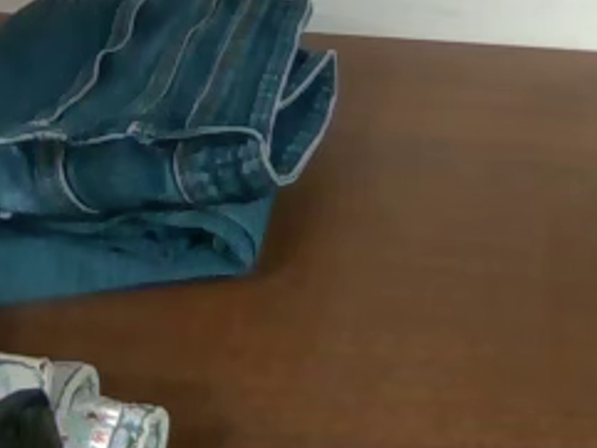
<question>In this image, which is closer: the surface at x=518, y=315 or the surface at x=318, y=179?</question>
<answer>The surface at x=518, y=315</answer>
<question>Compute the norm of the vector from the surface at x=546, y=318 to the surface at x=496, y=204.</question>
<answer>Around 9.1 centimetres</answer>
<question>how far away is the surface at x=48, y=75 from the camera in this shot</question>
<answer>Around 46.4 centimetres</answer>
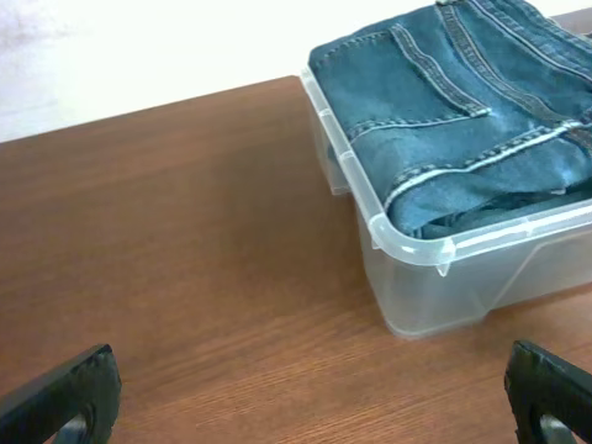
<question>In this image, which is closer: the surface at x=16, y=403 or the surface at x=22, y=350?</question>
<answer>The surface at x=16, y=403</answer>
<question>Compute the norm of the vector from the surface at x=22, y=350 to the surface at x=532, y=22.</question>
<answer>Around 50.1 centimetres</answer>
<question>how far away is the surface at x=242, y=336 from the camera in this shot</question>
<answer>Around 32.5 centimetres</answer>
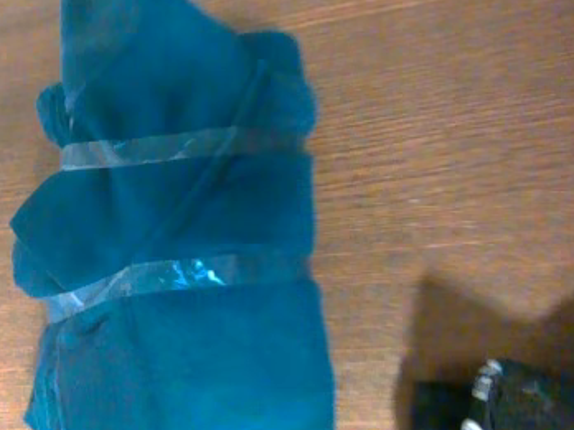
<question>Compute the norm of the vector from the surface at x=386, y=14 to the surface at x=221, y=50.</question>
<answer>Around 10.7 centimetres</answer>
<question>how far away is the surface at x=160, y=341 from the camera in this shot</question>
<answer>Around 20.3 centimetres</answer>
